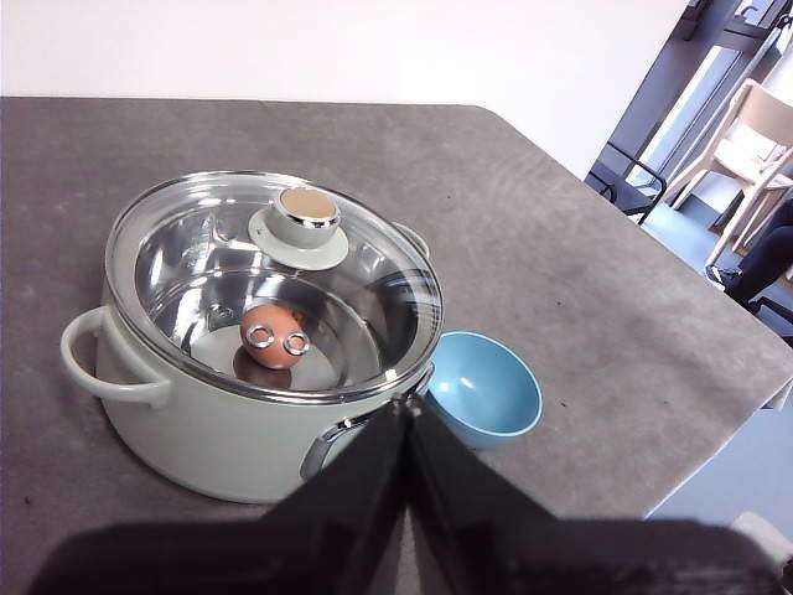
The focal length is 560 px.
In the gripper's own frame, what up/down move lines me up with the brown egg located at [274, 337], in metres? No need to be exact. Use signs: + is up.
-0.10
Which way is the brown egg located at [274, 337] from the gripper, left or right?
left
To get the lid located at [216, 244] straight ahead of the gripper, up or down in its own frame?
down
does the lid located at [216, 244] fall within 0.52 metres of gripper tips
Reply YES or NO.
YES
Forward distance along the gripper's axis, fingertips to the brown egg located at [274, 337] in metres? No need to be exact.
0.27
